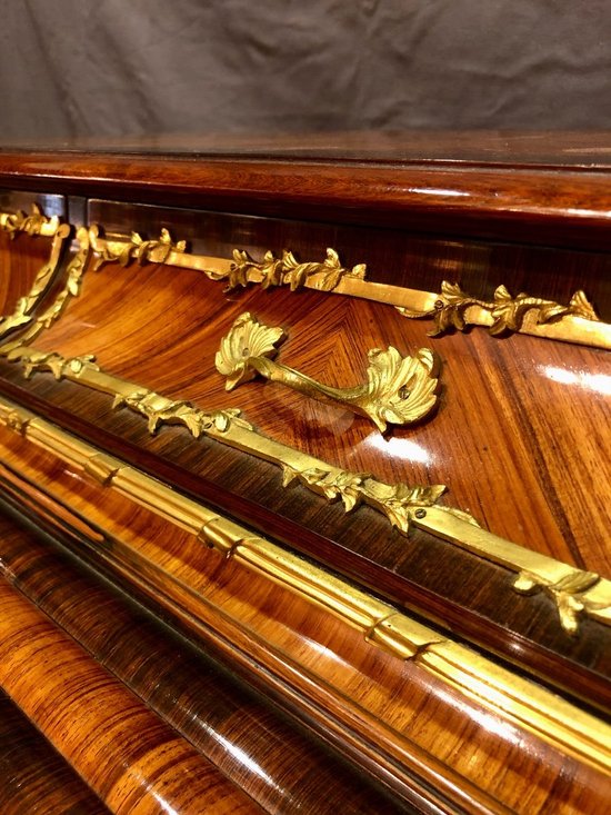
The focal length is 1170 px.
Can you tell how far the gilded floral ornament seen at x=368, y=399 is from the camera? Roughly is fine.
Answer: ~63 centimetres
